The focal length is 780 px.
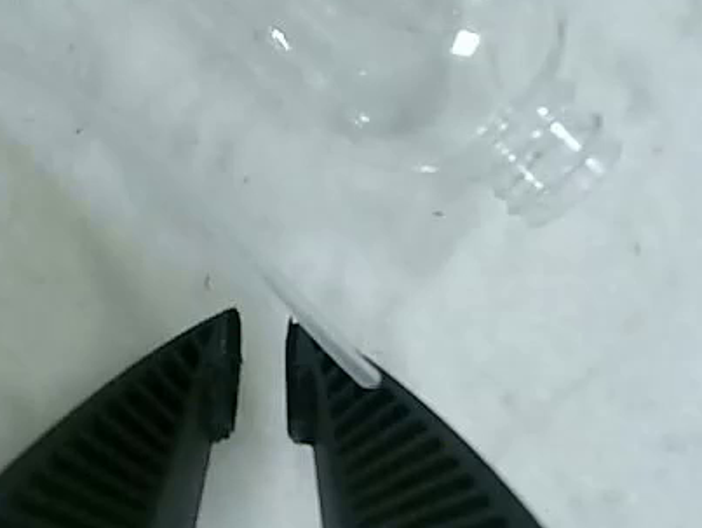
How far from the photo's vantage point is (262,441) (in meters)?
0.14

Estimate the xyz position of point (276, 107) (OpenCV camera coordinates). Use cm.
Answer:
(-1.4, -3.0, 14.7)

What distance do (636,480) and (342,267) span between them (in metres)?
0.07

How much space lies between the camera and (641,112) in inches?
6.26

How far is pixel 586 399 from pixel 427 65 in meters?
0.07

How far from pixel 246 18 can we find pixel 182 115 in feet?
0.07

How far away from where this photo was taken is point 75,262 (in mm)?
139

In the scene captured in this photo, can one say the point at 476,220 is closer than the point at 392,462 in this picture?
No

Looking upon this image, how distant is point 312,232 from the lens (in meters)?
0.15

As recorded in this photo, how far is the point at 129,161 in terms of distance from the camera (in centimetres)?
14.2

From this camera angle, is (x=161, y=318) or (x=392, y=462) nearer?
(x=392, y=462)

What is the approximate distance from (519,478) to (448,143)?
65 millimetres

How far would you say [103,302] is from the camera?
0.457 feet

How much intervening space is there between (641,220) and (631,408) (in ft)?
0.12

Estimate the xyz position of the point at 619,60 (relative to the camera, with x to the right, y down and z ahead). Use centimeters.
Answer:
(5.3, -4.0, 15.9)

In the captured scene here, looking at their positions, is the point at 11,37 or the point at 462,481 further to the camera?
the point at 11,37

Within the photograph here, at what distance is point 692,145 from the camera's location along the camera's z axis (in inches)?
6.31

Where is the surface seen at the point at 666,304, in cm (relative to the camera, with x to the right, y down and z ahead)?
(6.1, 0.8, 15.8)

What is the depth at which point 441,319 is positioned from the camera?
0.15 meters

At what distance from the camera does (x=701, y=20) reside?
0.532 ft

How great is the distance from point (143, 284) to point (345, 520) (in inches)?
2.61
